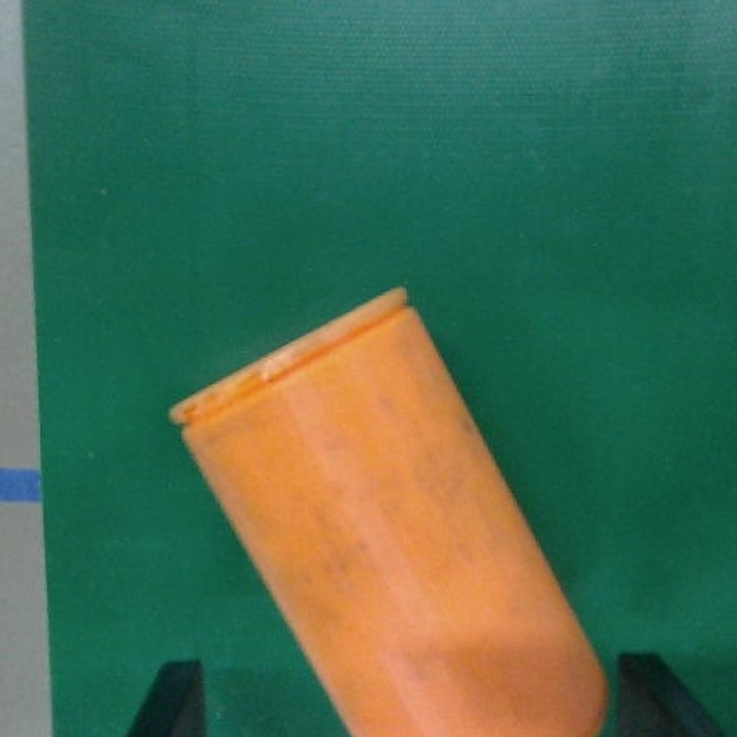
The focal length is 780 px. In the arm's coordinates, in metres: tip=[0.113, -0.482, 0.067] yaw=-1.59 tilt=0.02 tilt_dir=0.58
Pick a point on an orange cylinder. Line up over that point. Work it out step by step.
Orange cylinder: pixel (339, 452)
Where the gripper would land: (406, 684)
Error right in the image ≈ -0.011 m
Error up in the image ≈ 0.052 m
Image right, in the arm's axes = (cos(yaw), sin(yaw)) = (cos(-1.59), sin(-1.59)) = (-0.019, -1.000)
Image up, in the arm's axes = (-sin(yaw), cos(yaw)) = (1.000, -0.019)
Move = error right × image right + error up × image up = -0.011 × (-0.019, -1.000) + 0.052 × (1.000, -0.019) = (0.052, 0.010) m
New position = tip + move = (0.113, -0.482) + (0.052, 0.010) = (0.165, -0.472) m
Distance to move = √(0.052² + 0.010²) = 0.053 m
Already lined up (within 0.02 m)? 0.053 ≥ 0.02, so no
